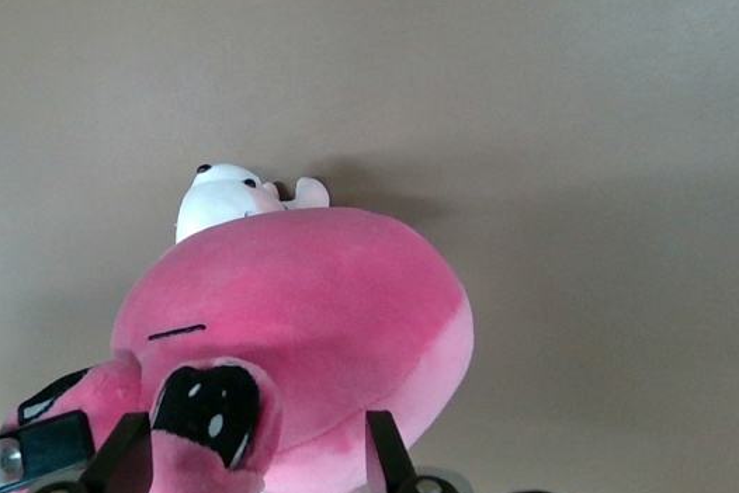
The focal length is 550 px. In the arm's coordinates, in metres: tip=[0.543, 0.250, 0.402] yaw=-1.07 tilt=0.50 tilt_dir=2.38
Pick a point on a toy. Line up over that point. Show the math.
Toy: at (281, 323)
Going straight down, the gripper lands at: (257, 433)
Offset right in the image ~ -0.012 m, after correcting for the viewing angle (in raw pixels, the point is right of the landing spot)
Offset up in the image ~ 0.017 m
Image right, in the arm's axes = (cos(yaw), sin(yaw)) = (cos(-1.07), sin(-1.07)) = (0.480, -0.877)
Image up, in the arm's axes = (-sin(yaw), cos(yaw)) = (0.877, 0.480)
Move = offset right * image right + offset up * image up = -0.012 * (0.480, -0.877) + 0.017 * (0.877, 0.480) = (0.009, 0.019) m
Target = tip + move = (0.543, 0.250) + (0.009, 0.019) = (0.552, 0.269) m
Length of the move = sqrt(0.009**2 + 0.019**2) = 0.021 m
Lined up before the move (within 0.02 m)? 0.021 >= 0.02, so no
